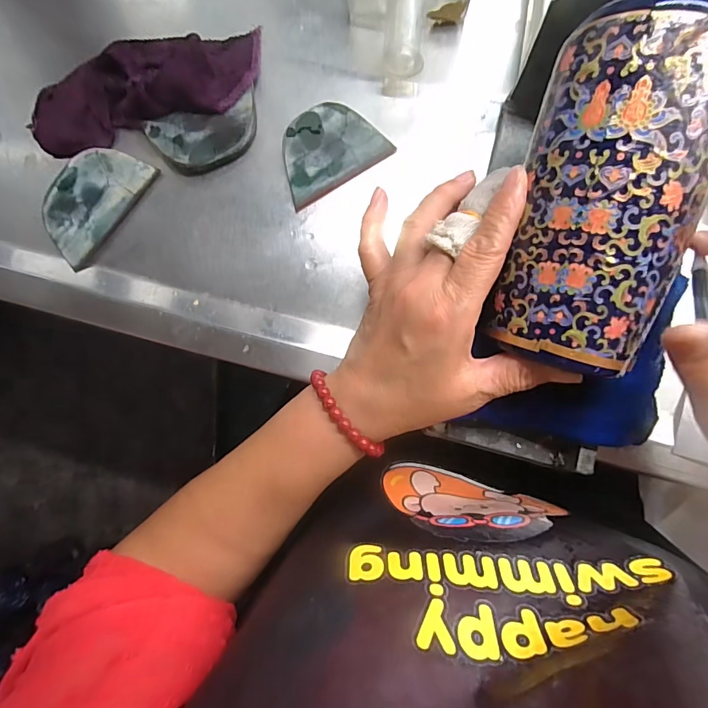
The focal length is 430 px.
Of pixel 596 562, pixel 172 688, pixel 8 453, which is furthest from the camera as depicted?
pixel 8 453

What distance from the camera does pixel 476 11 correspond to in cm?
33.9

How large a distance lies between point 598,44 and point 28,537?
4.071 feet

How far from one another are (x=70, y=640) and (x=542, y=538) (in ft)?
0.795

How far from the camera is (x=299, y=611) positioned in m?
0.203

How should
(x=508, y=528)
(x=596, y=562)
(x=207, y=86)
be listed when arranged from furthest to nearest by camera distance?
(x=207, y=86) > (x=508, y=528) > (x=596, y=562)

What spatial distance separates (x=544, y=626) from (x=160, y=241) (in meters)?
0.345

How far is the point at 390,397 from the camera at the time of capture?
0.230 m

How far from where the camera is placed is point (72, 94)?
329 mm

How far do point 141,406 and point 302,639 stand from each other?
883mm

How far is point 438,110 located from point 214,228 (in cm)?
19.3

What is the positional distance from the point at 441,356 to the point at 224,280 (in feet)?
0.617

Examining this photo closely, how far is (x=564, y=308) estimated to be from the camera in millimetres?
201

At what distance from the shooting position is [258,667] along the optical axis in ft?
0.596

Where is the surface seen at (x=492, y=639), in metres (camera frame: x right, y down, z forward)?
(0.060, 0.123, 0.187)

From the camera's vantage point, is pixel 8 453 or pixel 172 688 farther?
pixel 8 453

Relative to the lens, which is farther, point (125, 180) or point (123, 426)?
point (123, 426)

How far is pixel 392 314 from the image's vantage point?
0.749 ft

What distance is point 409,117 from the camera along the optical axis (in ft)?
1.081

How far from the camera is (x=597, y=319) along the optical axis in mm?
198

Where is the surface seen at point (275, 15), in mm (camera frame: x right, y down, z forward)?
(-62, -269, 343)

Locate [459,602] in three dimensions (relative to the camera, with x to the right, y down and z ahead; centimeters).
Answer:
(4.8, 11.4, 19.8)
